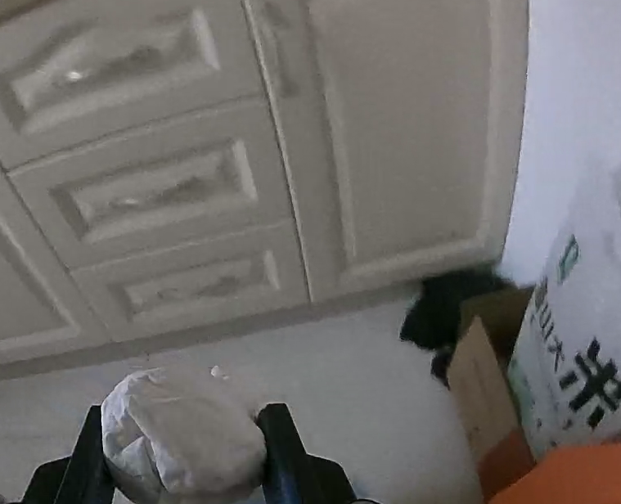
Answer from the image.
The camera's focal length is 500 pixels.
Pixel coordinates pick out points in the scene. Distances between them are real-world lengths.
The point at (504, 188) lies at a distance from the point at (569, 69) of about 12.6 inches.
Relative to the camera, the point at (528, 83) sits at a depth of 28.6 inches.
Given the point at (397, 20) and the point at (371, 404), the farther one from the lens is the point at (371, 404).
Comparing how far the point at (437, 116) and the point at (504, 188) are from the camera, the nearer is the point at (437, 116).
Relative to the camera, the point at (569, 69) sits at a depth of 23.4 inches.
Along the camera's viewing axis, the point at (416, 16) is 25.0 inches out.
The direct distance between the point at (528, 83) and the point at (416, 16) works out to 8.9 inches.
The point at (437, 116) and the point at (397, 20) sit about 6.9 inches from each other.
